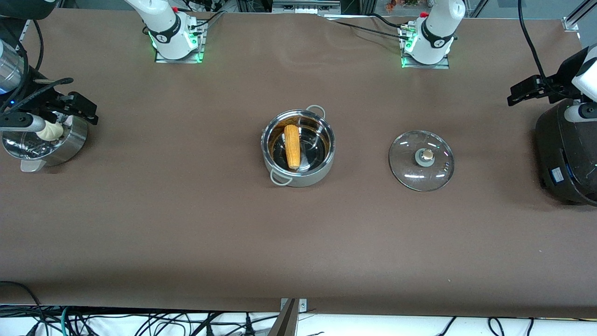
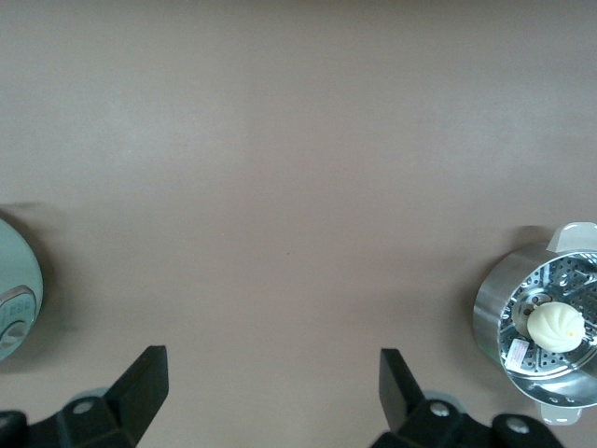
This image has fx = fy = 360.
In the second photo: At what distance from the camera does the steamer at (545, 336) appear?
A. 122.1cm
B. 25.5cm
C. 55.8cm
C.
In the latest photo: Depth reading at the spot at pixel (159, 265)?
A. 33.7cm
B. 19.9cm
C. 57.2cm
C.
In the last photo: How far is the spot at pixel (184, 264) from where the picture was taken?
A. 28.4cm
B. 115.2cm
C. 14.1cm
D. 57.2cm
D.
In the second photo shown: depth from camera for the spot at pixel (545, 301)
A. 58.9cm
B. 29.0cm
A.
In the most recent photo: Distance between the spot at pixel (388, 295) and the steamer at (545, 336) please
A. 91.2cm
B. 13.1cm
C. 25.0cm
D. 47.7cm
C.
